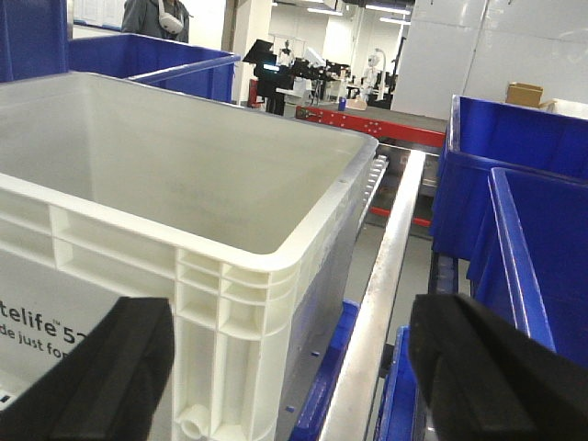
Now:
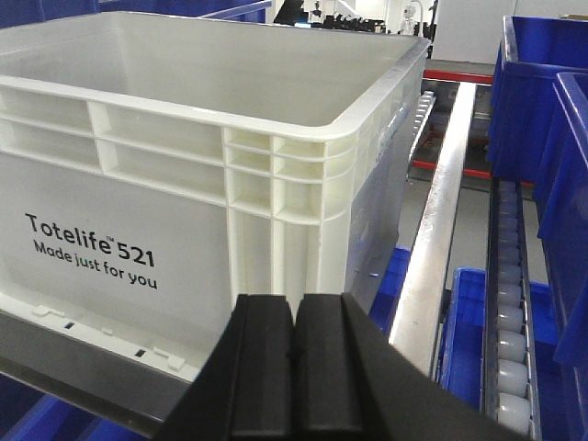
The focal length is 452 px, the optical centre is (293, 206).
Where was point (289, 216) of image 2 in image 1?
[233, 330]
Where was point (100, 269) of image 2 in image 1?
[43, 349]
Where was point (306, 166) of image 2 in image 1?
[251, 290]
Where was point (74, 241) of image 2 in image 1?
[20, 319]
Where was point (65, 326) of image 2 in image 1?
[1, 399]
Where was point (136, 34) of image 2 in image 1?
[103, 95]
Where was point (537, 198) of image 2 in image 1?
[472, 278]
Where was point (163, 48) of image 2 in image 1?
[130, 111]
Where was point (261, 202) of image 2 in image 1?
[207, 311]
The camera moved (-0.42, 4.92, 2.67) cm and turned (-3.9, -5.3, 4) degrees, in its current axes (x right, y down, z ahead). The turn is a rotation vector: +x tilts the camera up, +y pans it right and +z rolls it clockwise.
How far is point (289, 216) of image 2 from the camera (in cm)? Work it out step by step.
Match in image 1: (233, 330)
Lens distortion: small
Corrected for the turn = (233, 330) rotated by (3.9, 5.3, -4) degrees = (283, 299)
Disparity in y = 299 - 216 = 83 px
Pixels from centre = 299 - 206 = 93 px
Depth = (focal length × move down - pixels from centre × move ahead) / disparity = (452 × 4.92 - 93 × 2.67) / 83 = (2223.84 - 248.31) / 83 = 1975.53 / 83 = 23.8 cm
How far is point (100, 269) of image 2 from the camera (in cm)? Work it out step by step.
Match in image 1: (43, 349)
Lens distortion: small
Corrected for the turn = (43, 349) rotated by (3.9, 5.3, -4) degrees = (108, 325)
Disparity in y = 325 - 269 = 56 px
Pixels from centre = 325 - 206 = 119 px
Depth = (focal length × move down - pixels from centre × move ahead) / disparity = (452 × 4.92 - 119 × 2.67) / 56 = (2223.84 - 317.73) / 56 = 1906.11 / 56 = 34.0 cm
